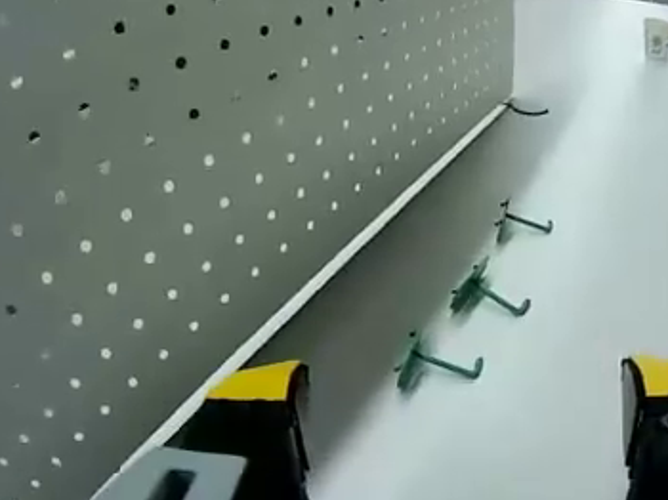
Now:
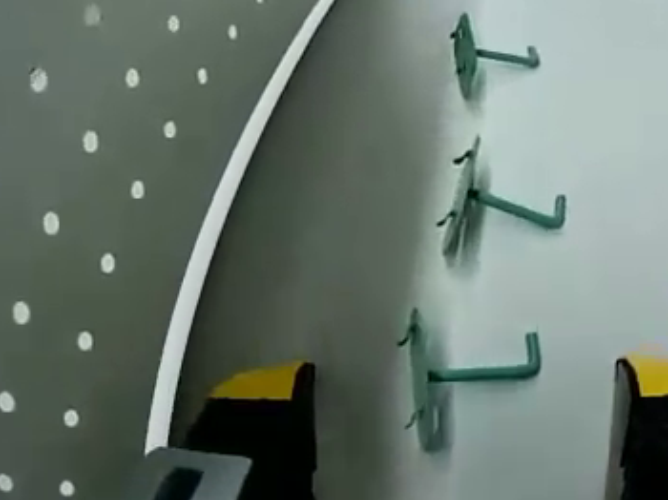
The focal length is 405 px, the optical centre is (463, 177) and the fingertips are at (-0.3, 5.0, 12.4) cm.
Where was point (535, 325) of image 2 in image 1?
[486, 357]
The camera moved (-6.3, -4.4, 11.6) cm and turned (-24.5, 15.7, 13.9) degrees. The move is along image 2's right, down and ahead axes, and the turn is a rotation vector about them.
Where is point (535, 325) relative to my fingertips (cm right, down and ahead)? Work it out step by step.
Match in image 1: (486, 357)
Lens distortion: small
Corrected for the turn = (486, 357) rotated by (24.5, -15.7, -13.9) degrees = (395, 178)
Shift in y = 178 - 325 = -147 px
Pixels from centre = 178 - 177 = 1 px
Depth = (focal length · move down - pixels from centre · move ahead) / shift = (405 · (-4.4) - 1 · 11.6) / (-147) = (-1782 - 11.6) / (-147) = -1793.6 / (-147) = 12.2 cm
Right of the camera ≈ 2.3 cm
Down from the camera ≈ 4.7 cm
Offset = (right, down, depth) - fingertips = (2.3, 4.7, 12.2) - (-0.3, 5.0, 12.4) = (2.6, -0.3, -0.2) cm
Between the fingers? maybe
